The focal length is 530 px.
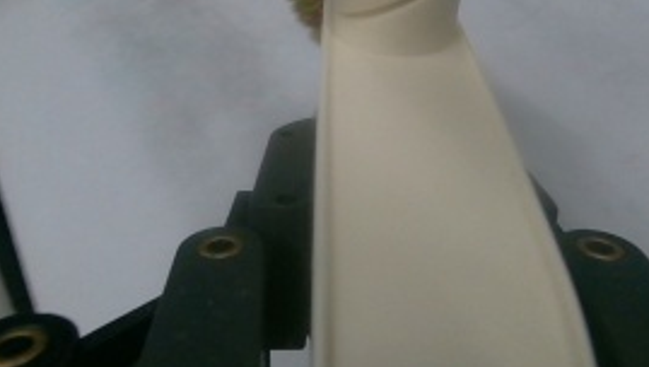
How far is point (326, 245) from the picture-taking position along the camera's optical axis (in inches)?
2.96

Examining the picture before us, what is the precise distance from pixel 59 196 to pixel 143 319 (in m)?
0.173

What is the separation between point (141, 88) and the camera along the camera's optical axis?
0.245m

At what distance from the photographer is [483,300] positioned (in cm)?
6.7

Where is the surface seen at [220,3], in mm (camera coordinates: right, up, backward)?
(-53, 91, -262)

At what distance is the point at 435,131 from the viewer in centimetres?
8.9

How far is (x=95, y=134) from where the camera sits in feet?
0.779

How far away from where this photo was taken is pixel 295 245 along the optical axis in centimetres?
8.1

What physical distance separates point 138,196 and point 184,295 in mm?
157

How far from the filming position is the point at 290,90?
21.9 cm

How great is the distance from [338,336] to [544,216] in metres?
0.034

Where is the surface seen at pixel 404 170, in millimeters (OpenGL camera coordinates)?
(13, 2, -83)

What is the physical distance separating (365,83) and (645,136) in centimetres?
12.0

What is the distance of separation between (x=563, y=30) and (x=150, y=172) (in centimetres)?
17.4

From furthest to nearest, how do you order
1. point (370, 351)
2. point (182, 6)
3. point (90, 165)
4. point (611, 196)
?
point (182, 6)
point (90, 165)
point (611, 196)
point (370, 351)

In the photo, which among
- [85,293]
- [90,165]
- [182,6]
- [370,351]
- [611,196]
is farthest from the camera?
[182,6]

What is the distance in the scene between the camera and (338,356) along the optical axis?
65mm

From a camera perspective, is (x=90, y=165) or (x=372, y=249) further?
(x=90, y=165)

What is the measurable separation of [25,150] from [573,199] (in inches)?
9.13

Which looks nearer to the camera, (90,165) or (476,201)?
(476,201)

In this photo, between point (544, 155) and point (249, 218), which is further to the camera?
point (544, 155)

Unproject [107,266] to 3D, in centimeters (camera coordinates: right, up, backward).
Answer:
(-8.0, -3.1, -19.8)

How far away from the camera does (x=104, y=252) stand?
0.662 feet
